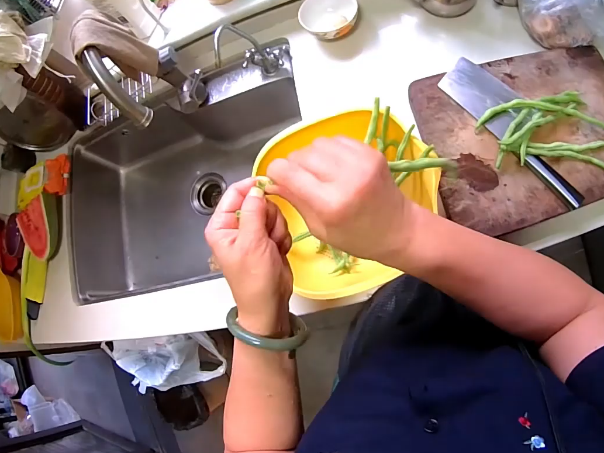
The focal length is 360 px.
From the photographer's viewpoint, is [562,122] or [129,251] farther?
[129,251]

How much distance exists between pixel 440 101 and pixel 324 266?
0.321 metres

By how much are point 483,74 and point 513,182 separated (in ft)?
0.624

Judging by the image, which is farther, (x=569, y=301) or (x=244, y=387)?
(x=244, y=387)

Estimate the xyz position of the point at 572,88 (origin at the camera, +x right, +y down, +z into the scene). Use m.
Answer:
(0.452, -0.230, 0.450)

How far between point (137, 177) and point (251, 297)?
2.742 ft

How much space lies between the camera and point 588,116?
0.430 m

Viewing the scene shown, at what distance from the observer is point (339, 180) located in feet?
0.787

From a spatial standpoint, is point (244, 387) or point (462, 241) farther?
point (244, 387)

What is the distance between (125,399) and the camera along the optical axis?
62.97 inches

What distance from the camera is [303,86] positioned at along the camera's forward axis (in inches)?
26.23

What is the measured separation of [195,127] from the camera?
36.36 inches

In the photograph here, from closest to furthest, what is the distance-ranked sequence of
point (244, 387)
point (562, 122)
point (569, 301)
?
point (569, 301) → point (244, 387) → point (562, 122)

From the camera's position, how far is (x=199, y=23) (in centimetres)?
64.0

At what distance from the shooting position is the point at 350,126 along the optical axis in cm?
51.8

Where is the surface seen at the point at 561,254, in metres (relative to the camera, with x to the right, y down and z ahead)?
(1.275, 0.175, 1.459)

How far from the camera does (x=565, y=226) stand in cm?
47.1

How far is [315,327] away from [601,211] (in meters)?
1.173

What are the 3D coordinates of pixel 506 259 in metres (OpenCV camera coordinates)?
(0.164, 0.030, 0.258)

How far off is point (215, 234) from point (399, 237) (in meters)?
0.143

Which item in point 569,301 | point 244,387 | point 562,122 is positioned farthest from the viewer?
point 562,122

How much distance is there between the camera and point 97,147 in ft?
3.584

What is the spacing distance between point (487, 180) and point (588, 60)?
33.4cm
